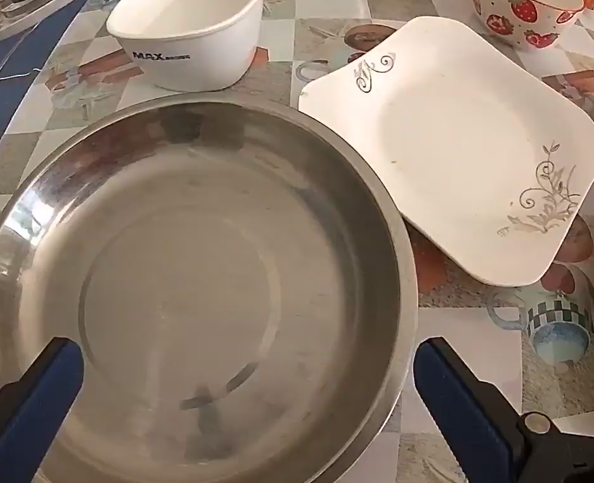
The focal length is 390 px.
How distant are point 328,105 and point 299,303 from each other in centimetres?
11.4

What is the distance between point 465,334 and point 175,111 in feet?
0.675

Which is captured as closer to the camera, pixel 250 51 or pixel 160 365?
pixel 160 365

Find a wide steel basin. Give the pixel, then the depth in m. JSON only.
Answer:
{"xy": [186, 307], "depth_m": 0.195}

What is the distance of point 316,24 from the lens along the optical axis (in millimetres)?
294

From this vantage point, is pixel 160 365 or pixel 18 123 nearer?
pixel 160 365

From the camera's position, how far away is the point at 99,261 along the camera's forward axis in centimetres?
20.7

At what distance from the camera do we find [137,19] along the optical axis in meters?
0.243

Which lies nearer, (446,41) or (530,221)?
(530,221)

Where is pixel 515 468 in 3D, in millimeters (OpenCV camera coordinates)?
(47, 46, 61)

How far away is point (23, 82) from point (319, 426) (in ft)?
1.292

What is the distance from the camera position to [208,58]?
0.741 feet

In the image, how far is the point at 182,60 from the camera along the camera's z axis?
0.736ft

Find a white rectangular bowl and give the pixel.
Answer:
(192, 28)

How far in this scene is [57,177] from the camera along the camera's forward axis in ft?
0.678

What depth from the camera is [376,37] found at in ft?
0.929

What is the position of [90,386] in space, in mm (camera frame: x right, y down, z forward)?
(-107, 79, 176)

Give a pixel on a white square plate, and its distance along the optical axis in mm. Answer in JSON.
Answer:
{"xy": [452, 148], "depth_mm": 226}

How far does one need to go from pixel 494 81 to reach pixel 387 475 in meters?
0.257

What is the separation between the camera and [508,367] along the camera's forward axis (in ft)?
0.565
